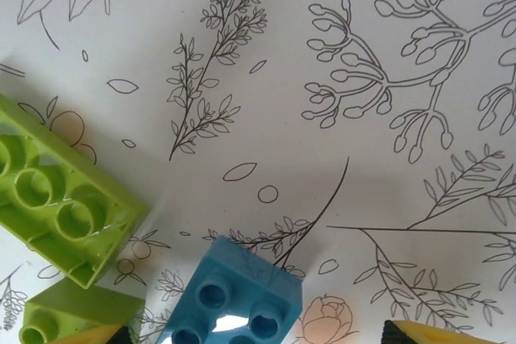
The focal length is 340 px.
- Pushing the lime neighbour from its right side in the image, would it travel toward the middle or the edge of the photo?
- the edge
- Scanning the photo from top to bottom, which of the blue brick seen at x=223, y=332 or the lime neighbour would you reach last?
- the blue brick
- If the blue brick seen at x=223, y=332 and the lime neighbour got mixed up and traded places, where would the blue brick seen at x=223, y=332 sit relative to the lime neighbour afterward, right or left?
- left
